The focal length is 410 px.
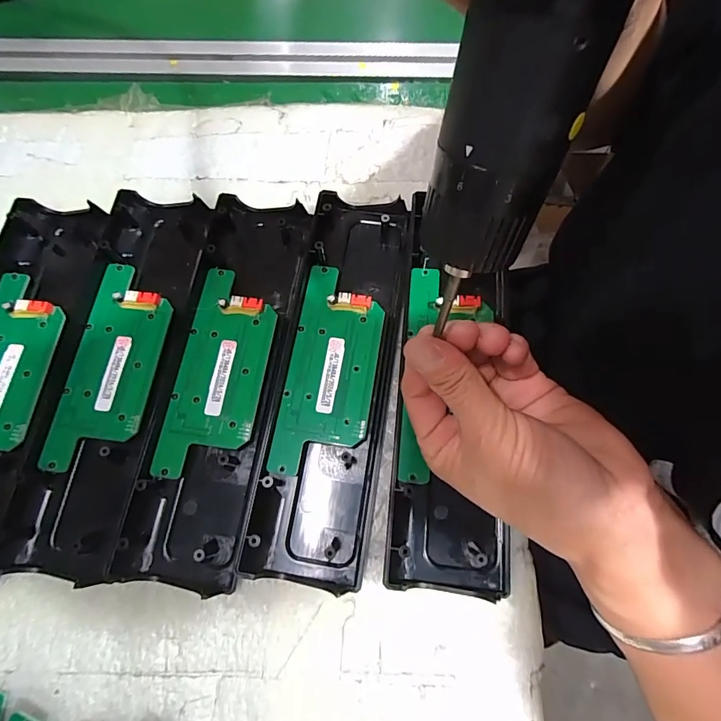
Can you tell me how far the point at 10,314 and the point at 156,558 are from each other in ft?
0.618

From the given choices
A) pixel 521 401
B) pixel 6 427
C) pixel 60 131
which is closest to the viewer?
pixel 521 401

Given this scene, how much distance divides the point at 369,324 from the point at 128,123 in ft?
0.884

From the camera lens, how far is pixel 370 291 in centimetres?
28.2

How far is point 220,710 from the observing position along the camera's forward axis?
0.709ft

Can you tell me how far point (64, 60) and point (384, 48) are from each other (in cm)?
28.6

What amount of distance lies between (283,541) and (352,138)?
0.970 ft

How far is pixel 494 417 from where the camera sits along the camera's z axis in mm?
164

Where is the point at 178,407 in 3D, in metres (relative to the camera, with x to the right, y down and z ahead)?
(-0.113, 0.029, 0.254)

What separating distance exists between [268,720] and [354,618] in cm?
6.4

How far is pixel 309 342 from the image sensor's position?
26.5 cm

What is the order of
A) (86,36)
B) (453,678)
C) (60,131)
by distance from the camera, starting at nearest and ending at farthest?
(453,678)
(60,131)
(86,36)

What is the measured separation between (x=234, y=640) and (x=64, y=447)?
15.2cm

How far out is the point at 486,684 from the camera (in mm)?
214

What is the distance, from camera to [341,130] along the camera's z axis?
328 mm

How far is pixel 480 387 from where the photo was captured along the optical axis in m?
0.166

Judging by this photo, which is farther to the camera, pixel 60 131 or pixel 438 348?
pixel 60 131

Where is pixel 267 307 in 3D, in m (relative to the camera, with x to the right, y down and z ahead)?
(-0.062, -0.036, 0.273)

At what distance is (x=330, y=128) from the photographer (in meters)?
0.329

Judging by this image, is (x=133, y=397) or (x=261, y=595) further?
(x=133, y=397)

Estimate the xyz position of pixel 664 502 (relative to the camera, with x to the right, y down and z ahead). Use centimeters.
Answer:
(12.2, 5.7, 16.5)

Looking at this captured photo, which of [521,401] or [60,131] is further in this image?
[60,131]

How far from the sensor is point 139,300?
0.271m
